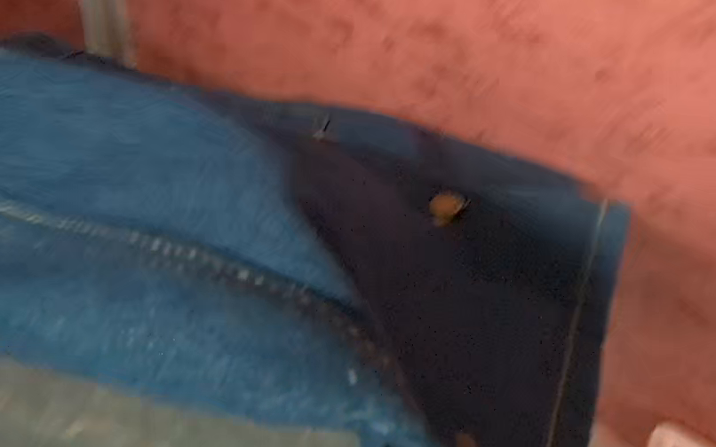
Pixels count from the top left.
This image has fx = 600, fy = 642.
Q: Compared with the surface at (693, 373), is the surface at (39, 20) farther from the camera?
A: Yes
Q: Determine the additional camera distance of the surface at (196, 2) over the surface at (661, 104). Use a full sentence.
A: The extra depth of the surface at (196, 2) over the surface at (661, 104) is 27.4 cm.
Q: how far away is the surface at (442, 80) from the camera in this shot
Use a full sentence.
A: From where the picture was taken, the surface at (442, 80) is about 50.3 cm away.
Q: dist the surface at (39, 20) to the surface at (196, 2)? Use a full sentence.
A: The actual distance between the surface at (39, 20) and the surface at (196, 2) is close to 22.4 cm.
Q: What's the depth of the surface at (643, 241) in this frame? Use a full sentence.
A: The depth of the surface at (643, 241) is 46.0 cm.
